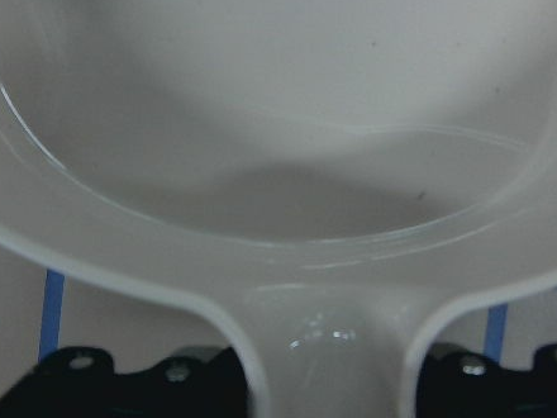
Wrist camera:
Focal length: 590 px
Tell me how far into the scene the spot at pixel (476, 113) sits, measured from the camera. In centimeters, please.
18.9cm
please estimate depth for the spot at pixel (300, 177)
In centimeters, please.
18.9cm
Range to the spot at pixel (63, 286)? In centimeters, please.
33.8cm
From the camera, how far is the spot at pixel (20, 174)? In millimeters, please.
165mm
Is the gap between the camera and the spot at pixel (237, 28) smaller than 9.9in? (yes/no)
Yes
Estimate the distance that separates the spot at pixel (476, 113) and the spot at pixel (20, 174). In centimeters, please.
13.9cm
